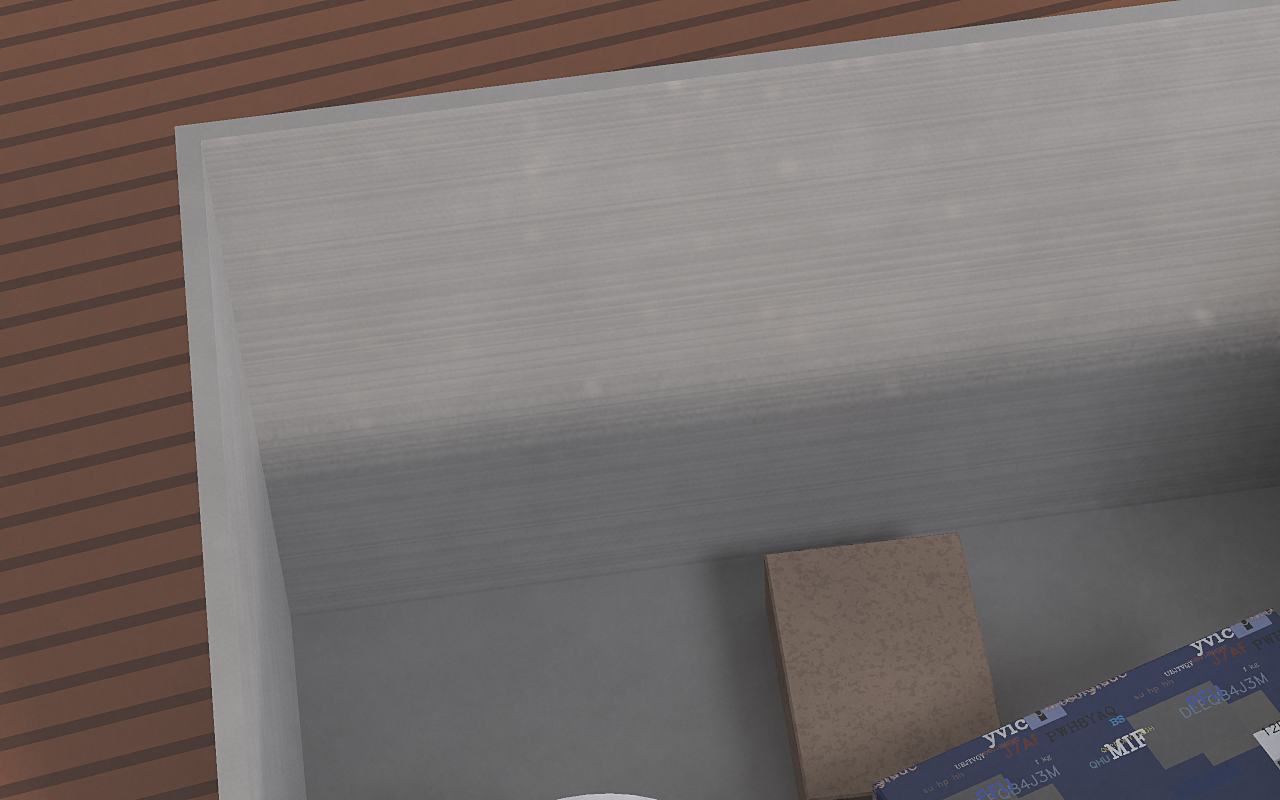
Input: how far apart the surface at (x=201, y=423) and the surface at (x=358, y=147)
Output: 121 millimetres
Input: Estimate how far from the lens the surface at (x=201, y=423) is.
Output: 961 millimetres
Input: Please report the distance between the lens and the surface at (x=888, y=694).
Output: 1127 millimetres
